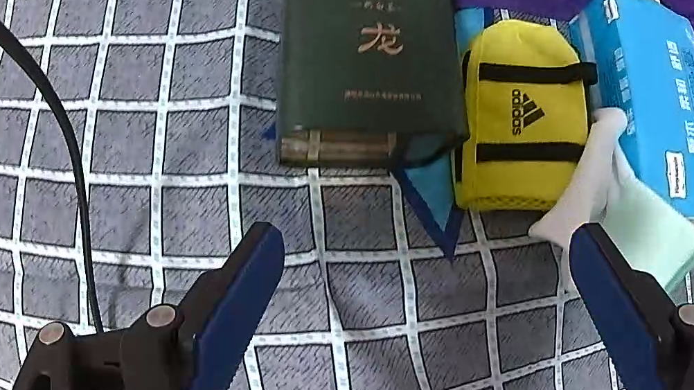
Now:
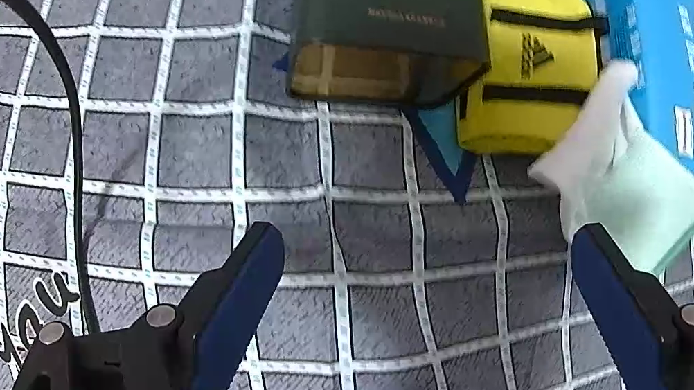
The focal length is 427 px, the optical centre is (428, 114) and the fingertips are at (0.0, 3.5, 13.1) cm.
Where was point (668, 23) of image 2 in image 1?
[656, 63]
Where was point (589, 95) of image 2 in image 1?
[581, 150]
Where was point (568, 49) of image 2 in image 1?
[557, 102]
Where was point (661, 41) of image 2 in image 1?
[649, 83]
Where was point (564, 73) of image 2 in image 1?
[555, 128]
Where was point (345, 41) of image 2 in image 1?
[326, 126]
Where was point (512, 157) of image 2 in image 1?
[502, 212]
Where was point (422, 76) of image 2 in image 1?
[408, 138]
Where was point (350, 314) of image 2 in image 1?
[348, 368]
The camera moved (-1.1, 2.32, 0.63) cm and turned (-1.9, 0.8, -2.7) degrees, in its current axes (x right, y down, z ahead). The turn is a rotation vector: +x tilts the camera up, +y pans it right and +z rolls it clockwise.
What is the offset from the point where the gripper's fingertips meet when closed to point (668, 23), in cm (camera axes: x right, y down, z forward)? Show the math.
Match in image 1: (656, 63)
Lens distortion: too large to triangulate
Estimated depth ≈ 23.1 cm
Right of the camera ≈ 14.9 cm
Down from the camera ≈ -5.7 cm
From the fingertips = (right, down, depth) − fingertips = (14.9, -5.7, 23.1) − (0.0, 3.5, 13.1) = (14.9, -9.2, 10.0) cm
If I closed now, would that point be between the fingertips? no
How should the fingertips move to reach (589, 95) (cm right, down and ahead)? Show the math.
Match in image 1: (581, 150)
Lens distortion: too large to triangulate
Estimated depth ≈ 20.5 cm
Right of the camera ≈ 8.2 cm
Down from the camera ≈ -1.0 cm
From the fingertips = (right, down, depth) − fingertips = (8.2, -1.0, 20.5) − (0.0, 3.5, 13.1) = (8.2, -4.5, 7.4) cm
If I closed now, would that point be between the fingertips? no
